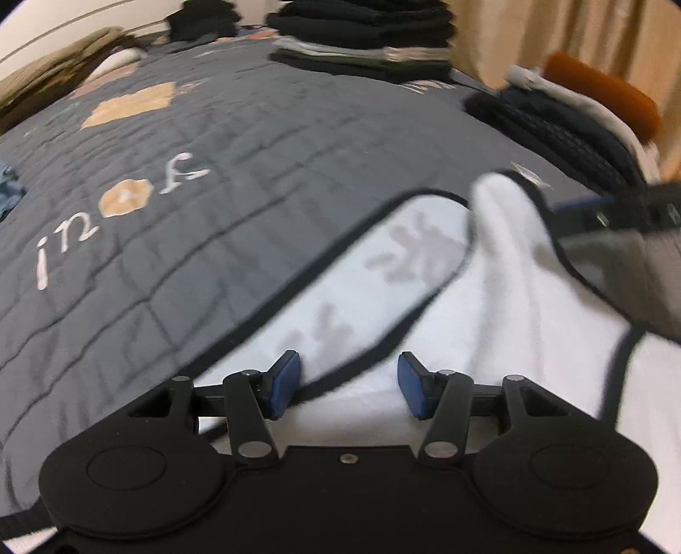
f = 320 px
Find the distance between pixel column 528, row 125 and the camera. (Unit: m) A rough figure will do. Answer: Roughly 0.37 metres.
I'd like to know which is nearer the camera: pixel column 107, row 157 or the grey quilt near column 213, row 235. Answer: The grey quilt near column 213, row 235.
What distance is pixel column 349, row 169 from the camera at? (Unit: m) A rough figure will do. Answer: Roughly 0.28 metres.
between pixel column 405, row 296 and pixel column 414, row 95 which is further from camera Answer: Pixel column 414, row 95.
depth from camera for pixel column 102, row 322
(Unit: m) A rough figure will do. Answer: Roughly 0.16 metres.
